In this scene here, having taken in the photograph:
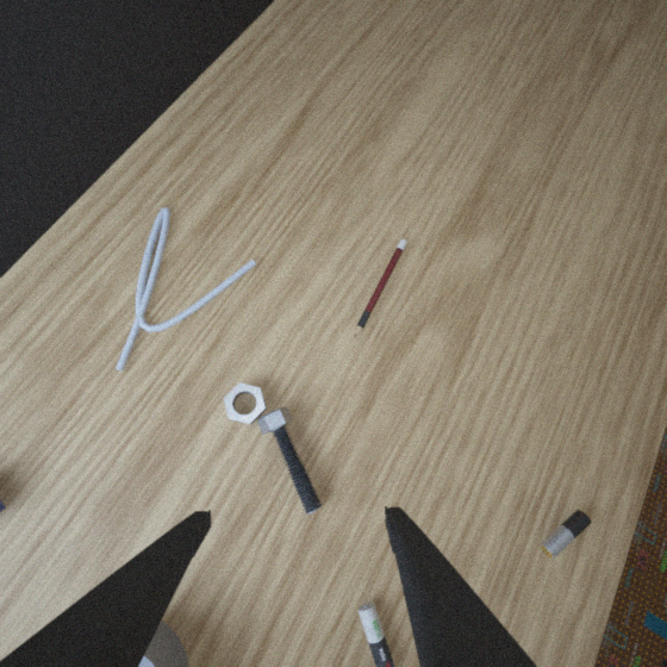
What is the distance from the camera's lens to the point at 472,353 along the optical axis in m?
0.39

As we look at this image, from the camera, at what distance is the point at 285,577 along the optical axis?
0.32 metres

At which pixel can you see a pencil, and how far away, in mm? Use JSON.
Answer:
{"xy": [380, 286], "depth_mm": 394}

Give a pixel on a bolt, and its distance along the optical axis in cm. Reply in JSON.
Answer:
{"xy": [294, 466], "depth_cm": 32.9}

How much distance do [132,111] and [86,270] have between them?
411 millimetres

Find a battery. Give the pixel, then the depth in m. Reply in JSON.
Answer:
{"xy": [375, 635], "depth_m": 0.305}

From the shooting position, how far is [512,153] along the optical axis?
18.51 inches

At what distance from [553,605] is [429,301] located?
29.4cm

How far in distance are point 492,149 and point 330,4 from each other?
28.6cm

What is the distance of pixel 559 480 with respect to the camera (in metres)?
0.37

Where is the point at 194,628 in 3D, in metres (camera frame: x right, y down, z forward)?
(-0.109, 0.232, 0.305)

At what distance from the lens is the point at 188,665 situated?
0.30 m

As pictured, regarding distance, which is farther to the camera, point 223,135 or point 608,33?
point 608,33

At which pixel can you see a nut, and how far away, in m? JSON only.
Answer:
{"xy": [234, 398], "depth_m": 0.341}

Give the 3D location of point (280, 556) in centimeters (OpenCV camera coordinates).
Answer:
(-4.5, 18.8, 32.5)

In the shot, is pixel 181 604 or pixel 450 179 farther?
pixel 450 179

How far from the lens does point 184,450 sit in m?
0.34

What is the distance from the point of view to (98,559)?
310mm

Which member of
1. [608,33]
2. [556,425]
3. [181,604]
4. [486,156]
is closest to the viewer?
[181,604]

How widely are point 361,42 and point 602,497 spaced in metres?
0.58

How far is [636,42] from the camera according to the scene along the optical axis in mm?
550
